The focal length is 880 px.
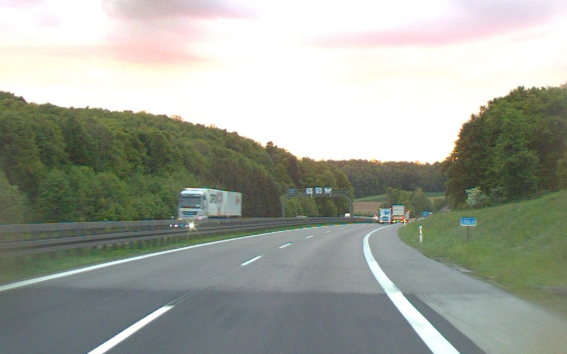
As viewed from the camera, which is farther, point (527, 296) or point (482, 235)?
point (482, 235)

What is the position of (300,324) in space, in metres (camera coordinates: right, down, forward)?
(0.24, 2.01, 12.40)

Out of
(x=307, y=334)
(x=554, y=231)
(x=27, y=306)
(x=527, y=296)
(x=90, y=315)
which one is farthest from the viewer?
(x=554, y=231)

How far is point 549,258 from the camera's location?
20379 millimetres

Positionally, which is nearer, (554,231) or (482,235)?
(554,231)

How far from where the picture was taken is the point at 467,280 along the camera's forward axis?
21.1 meters

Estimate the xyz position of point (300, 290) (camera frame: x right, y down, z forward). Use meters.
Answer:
(0.35, 2.25, 18.22)

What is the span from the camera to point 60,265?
2361cm

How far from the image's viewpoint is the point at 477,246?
1175 inches

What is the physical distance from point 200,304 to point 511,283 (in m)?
7.52

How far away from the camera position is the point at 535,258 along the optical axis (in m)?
21.6

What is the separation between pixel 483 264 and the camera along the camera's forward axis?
25560 mm

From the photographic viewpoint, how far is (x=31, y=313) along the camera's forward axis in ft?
44.9

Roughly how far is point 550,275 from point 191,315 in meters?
8.68

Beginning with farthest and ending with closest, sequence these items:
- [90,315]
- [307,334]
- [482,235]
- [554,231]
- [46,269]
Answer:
[482,235]
[554,231]
[46,269]
[90,315]
[307,334]

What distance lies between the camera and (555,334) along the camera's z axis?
11.2 m

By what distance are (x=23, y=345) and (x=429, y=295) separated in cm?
870

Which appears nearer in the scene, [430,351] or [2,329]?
[430,351]

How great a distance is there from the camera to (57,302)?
15665 millimetres

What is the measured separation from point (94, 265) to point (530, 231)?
14387 mm

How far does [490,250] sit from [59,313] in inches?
670

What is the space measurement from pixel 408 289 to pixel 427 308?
372 cm

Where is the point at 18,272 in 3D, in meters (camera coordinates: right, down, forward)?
(-6.36, 2.19, 21.34)
